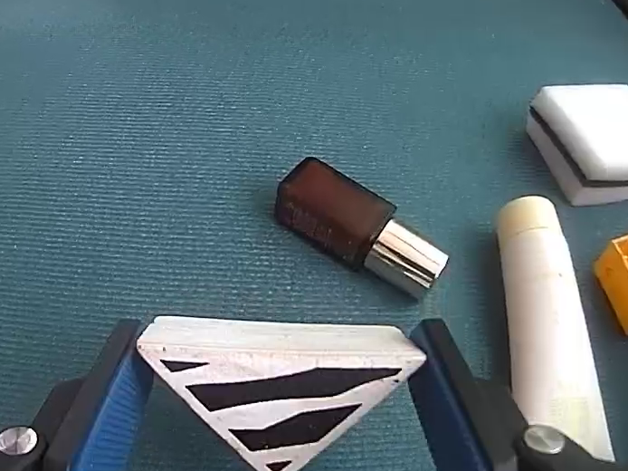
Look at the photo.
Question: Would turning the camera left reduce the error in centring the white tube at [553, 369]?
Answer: No

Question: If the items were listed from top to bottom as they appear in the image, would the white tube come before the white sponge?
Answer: No

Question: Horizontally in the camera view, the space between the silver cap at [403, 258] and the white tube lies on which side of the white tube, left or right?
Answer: Left

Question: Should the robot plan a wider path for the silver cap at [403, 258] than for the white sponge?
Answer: No

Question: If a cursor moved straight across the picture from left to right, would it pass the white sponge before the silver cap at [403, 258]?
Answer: No

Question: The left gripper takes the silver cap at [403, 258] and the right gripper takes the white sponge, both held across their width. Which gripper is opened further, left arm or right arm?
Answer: Right arm

